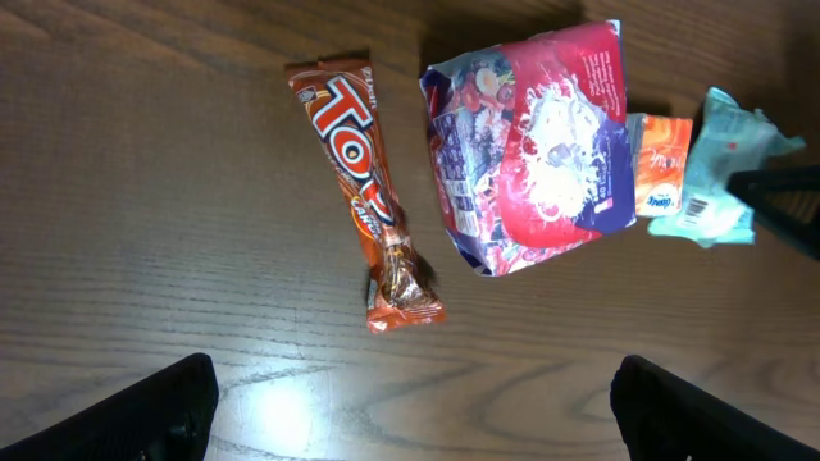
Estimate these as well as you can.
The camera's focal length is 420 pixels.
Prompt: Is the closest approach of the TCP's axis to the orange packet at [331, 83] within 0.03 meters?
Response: no

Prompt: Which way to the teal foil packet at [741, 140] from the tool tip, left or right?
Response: Pretty sure it's right.

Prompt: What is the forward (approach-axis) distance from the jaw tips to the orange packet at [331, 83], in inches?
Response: Looks like 7 inches.

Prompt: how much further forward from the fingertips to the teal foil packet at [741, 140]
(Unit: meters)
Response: Close to 0.26 meters.

